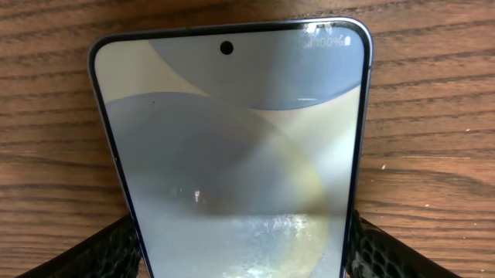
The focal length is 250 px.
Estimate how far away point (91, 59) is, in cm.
7.0
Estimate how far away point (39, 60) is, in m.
0.074
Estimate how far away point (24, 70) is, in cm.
7.5
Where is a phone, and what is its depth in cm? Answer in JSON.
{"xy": [233, 100], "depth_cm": 7.0}
